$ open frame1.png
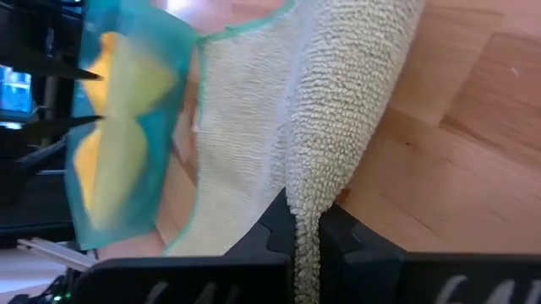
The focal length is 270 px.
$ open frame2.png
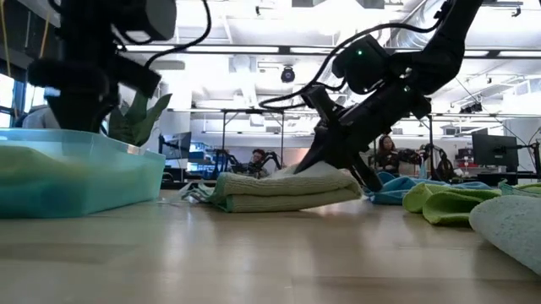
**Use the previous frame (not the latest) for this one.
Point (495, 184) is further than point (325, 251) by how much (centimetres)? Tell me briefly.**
Estimated 2.3 centimetres.

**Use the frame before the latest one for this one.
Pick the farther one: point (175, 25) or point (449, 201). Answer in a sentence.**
The more distant is point (175, 25).

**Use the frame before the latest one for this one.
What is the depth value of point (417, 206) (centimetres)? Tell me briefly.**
About 11.2 centimetres.

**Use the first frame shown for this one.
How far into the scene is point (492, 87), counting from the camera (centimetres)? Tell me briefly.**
Depth: 9.6 centimetres.

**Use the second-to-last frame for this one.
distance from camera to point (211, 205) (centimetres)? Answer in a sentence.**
Point (211, 205) sits about 21.2 centimetres away.

